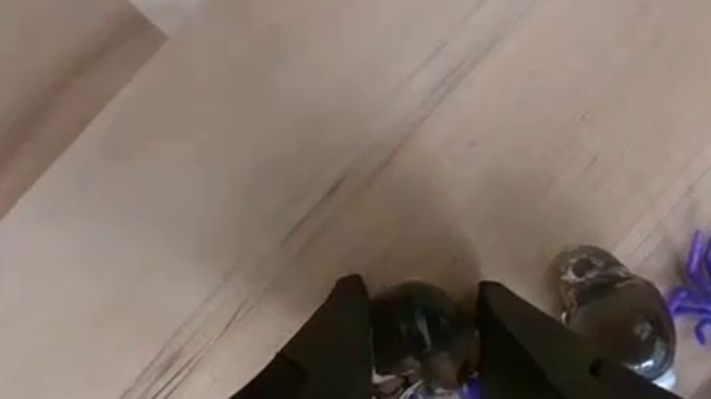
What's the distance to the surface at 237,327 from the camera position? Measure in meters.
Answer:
approx. 0.105 m
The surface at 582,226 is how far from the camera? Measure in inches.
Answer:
approx. 4.2 in
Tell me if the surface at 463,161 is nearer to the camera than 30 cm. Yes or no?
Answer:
yes
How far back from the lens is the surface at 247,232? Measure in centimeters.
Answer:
approx. 10.4 cm
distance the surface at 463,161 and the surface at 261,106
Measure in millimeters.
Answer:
approx. 37 mm
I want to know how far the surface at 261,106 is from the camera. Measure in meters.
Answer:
approx. 0.103 m
